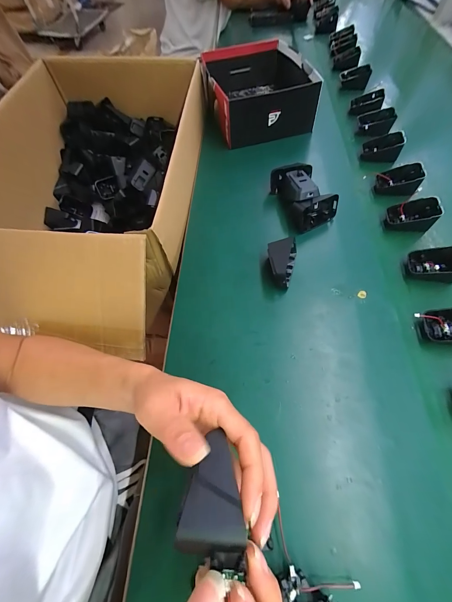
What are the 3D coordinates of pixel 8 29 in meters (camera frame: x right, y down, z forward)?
(-1.437, -1.793, 1.719)

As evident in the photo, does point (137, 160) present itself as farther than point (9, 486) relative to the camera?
Yes

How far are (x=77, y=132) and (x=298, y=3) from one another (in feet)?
3.221

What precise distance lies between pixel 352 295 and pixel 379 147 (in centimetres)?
35.3

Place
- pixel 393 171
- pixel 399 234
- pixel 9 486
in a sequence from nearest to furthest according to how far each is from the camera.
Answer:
pixel 9 486, pixel 399 234, pixel 393 171

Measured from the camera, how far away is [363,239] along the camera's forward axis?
44.5 cm

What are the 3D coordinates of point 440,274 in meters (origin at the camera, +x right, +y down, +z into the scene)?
(0.292, -0.037, 0.354)

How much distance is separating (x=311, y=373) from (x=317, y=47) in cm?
113.3

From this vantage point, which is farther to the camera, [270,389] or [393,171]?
[393,171]

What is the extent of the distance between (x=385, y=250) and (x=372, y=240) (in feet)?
0.096

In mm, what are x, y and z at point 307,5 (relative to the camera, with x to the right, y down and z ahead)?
(311, -1132, 997)

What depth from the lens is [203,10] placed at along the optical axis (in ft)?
2.599

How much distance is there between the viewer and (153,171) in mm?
580

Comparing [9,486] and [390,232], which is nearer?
[9,486]

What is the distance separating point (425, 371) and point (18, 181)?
41.83 inches

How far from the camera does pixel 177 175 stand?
0.440 metres

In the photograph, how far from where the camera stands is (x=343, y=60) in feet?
2.424

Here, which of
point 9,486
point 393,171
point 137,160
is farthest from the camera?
point 137,160

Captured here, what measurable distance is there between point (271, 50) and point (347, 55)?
0.282 meters

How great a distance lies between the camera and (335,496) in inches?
9.80

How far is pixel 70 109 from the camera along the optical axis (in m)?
0.638

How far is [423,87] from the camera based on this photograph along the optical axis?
112.4 centimetres

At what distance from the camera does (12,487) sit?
26.7cm
